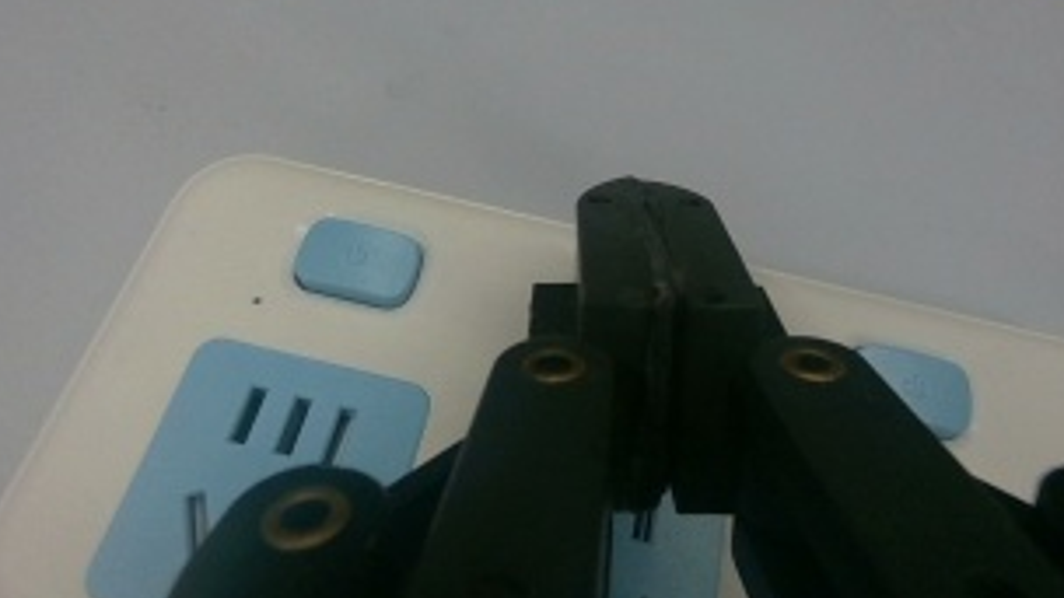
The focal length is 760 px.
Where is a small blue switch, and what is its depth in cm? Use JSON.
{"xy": [358, 260], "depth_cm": 11.4}
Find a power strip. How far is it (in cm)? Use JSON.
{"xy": [281, 354], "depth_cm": 10.7}
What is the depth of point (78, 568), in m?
0.092
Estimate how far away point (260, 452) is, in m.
0.100
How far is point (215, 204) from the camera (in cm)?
11.9
